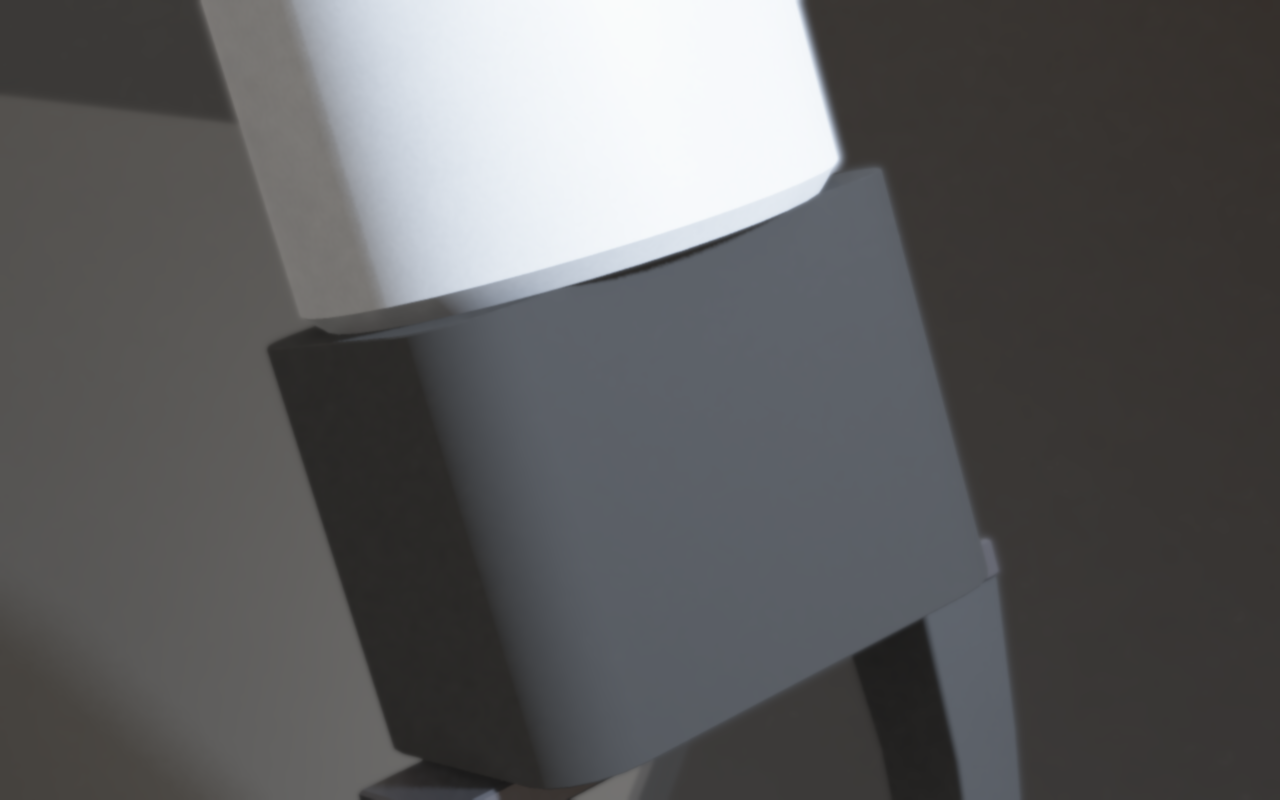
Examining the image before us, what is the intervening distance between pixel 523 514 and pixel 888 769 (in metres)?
0.100

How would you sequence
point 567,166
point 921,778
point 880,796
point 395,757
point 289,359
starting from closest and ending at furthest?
point 567,166 < point 289,359 < point 921,778 < point 395,757 < point 880,796

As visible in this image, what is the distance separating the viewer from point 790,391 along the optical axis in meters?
0.267

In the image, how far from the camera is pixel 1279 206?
2.586 meters

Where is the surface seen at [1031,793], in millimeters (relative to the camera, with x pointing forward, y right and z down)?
(1772, 330, 332)

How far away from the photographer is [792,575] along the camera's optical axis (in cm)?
26.7

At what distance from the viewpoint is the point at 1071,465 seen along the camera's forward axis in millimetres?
2153

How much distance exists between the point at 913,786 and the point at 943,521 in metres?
0.055

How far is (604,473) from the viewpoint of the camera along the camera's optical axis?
25.1 centimetres

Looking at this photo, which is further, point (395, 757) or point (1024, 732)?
point (1024, 732)

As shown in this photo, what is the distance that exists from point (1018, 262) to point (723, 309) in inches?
89.50

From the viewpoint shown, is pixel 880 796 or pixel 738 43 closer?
pixel 738 43

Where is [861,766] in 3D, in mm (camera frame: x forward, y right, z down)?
(1801, 190, 314)

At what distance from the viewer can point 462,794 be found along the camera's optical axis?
0.861 ft

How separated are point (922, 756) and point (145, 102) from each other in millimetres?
2704

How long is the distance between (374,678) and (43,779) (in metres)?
0.265

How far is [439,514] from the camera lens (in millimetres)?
253

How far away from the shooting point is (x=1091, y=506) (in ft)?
6.876

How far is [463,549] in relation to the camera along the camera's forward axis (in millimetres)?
251

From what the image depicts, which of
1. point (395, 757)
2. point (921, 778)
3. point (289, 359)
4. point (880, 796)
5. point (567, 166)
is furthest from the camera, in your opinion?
point (880, 796)

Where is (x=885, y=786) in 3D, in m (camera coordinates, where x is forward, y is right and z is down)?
(1.781, 0.208, 0.328)
